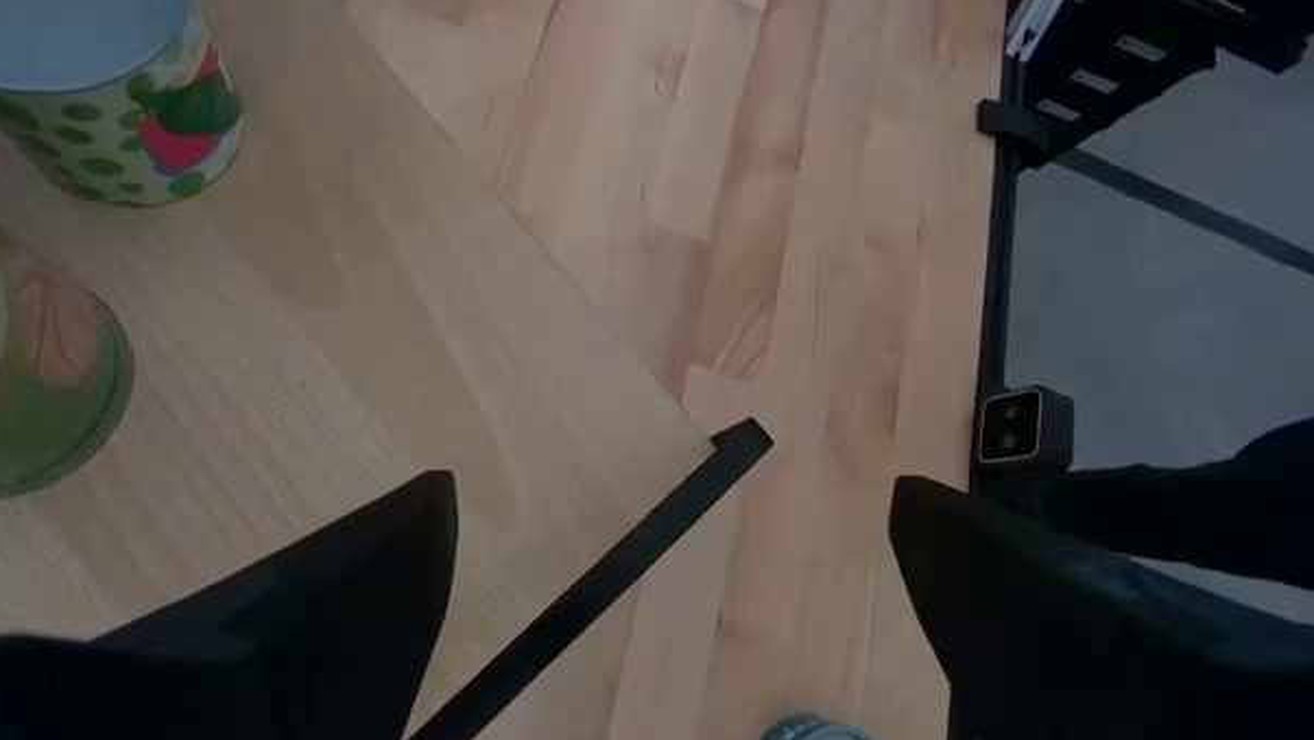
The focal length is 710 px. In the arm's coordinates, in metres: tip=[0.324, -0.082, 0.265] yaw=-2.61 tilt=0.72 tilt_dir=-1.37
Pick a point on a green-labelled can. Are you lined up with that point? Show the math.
Green-labelled can: at (25, 350)
Going straight down, the gripper lands at: (551, 573)
Error right in the picture ≈ -0.126 m
Error up in the picture ≈ 0.040 m
Picture right, in the arm's axes = (cos(yaw), sin(yaw)) = (cos(-2.61), sin(-2.61)) = (-0.862, -0.507)
Picture up, in the arm's axes = (-sin(yaw), cos(yaw)) = (0.507, -0.862)
Move = error right × picture right + error up × picture up = -0.126 × (-0.862, -0.507) + 0.040 × (0.507, -0.862) = (0.129, 0.029) m
Target = tip + move = (0.324, -0.082) + (0.129, 0.029) = (0.453, -0.053) m
Length of the move = √(0.129² + 0.029²) = 0.132 m
Lined up (within 0.02 m)? 0.132 ≥ 0.02, so no
